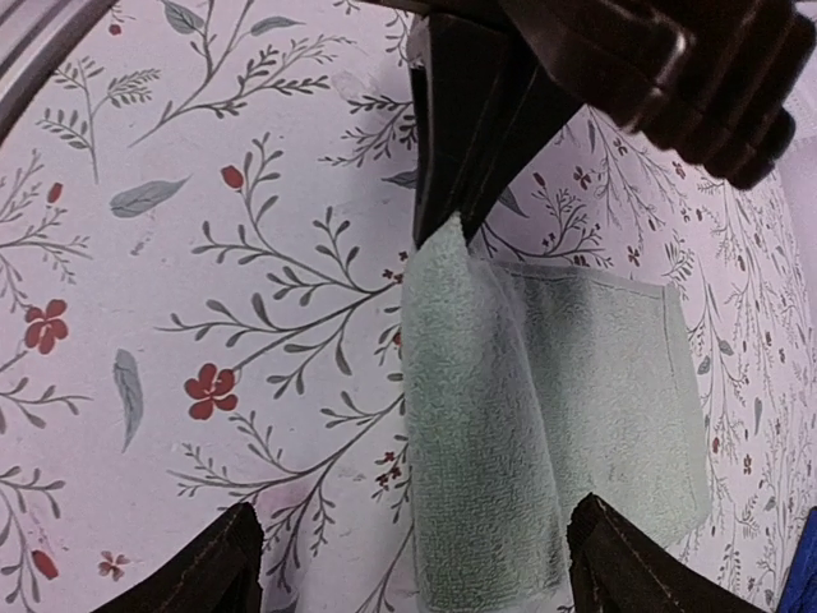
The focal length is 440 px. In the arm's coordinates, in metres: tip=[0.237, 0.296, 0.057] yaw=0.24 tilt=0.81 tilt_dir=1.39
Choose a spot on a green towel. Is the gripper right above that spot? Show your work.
Green towel: pixel (552, 388)
Spot straight below the gripper: (356, 496)
Offset right in the image ≈ 0.083 m
Offset up in the image ≈ 0.037 m
Image right, in the arm's axes = (cos(yaw), sin(yaw)) = (cos(0.24), sin(0.24)) = (0.971, 0.238)
Image up, in the arm's axes = (-sin(yaw), cos(yaw)) = (-0.238, 0.971)
Move = offset right * image right + offset up * image up = 0.083 * (0.971, 0.238) + 0.037 * (-0.238, 0.971) = (0.072, 0.056) m
New position = tip + move = (0.237, 0.296) + (0.072, 0.056) = (0.309, 0.352) m
Length of the move = sqrt(0.072^2 + 0.056^2) = 0.091 m
Lined up (within 0.02 m)? 0.091 >= 0.02, so no
